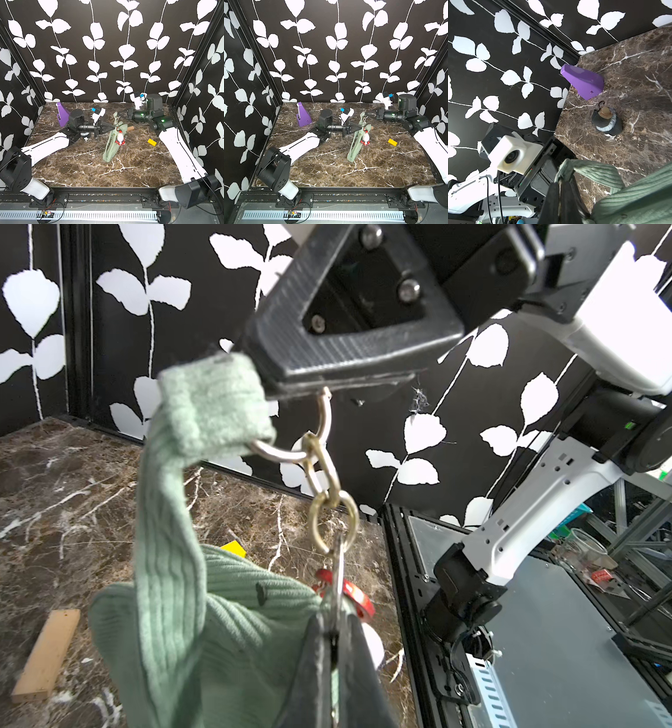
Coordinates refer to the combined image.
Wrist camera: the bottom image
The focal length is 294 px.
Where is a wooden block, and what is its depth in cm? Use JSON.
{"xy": [46, 654], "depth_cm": 28.3}
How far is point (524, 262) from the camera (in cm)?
8.9
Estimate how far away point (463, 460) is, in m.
0.701
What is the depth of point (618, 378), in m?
0.269
